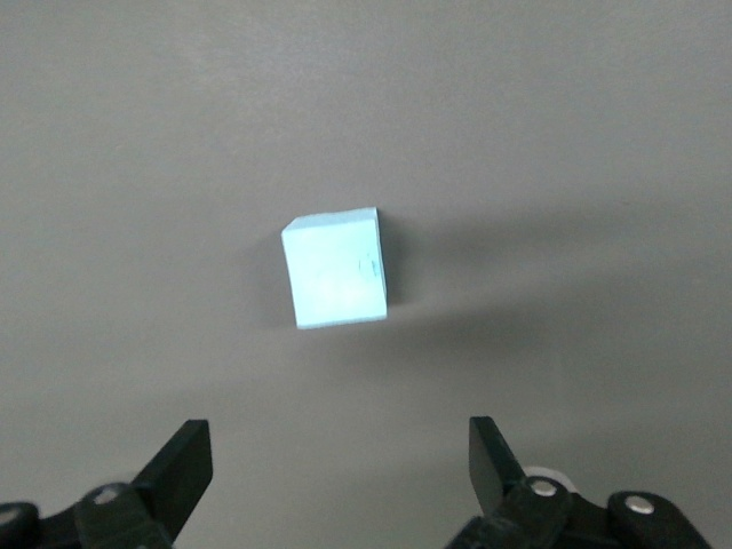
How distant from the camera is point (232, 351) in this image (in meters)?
0.349

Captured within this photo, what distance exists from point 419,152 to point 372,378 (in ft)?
0.573

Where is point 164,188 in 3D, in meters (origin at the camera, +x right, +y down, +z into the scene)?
(-0.147, -0.066, 0.316)

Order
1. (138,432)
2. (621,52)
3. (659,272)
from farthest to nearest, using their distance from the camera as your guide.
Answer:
(138,432) > (659,272) > (621,52)

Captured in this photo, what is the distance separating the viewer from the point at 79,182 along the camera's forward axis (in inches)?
12.48

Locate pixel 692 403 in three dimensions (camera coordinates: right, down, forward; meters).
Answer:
(0.257, 0.098, 0.349)

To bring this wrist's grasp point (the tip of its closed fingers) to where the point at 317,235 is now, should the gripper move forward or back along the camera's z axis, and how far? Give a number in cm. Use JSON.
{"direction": "forward", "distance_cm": 7.4}

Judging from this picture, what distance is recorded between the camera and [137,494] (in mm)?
109

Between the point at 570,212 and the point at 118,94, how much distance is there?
0.324 metres

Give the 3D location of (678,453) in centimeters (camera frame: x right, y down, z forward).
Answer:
(25.5, 14.3, 36.2)

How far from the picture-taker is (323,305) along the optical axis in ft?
0.812

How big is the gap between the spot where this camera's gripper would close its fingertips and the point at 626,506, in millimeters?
96

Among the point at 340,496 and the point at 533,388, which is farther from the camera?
the point at 340,496

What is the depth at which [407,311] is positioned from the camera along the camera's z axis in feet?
1.103

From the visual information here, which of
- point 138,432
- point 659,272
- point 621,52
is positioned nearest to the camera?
point 621,52

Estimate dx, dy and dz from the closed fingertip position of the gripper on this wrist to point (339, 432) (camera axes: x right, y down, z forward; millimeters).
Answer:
(-15, 64, 201)

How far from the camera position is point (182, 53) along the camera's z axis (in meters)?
0.293

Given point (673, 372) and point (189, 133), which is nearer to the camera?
point (189, 133)

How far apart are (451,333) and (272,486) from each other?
8.07 inches

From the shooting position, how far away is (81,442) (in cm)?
37.4

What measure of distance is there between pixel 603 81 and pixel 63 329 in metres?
0.435

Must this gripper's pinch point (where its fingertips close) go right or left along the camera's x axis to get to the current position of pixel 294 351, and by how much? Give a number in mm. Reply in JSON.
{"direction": "left", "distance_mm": 48}

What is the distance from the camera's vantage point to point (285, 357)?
34.9 cm

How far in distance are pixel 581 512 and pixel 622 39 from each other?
299 mm

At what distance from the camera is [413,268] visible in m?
0.327

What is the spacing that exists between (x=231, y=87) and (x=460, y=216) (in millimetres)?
180

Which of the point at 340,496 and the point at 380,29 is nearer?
the point at 380,29
